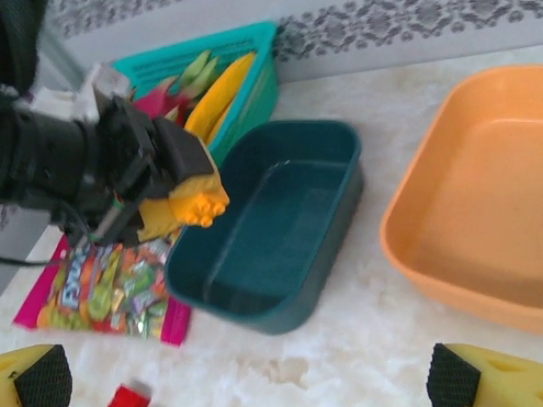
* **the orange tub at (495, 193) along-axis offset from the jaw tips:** 30.1cm
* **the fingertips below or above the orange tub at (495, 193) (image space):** below
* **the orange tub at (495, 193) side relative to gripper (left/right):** right
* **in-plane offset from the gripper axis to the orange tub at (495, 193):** right: 23.6cm, down: 9.6cm
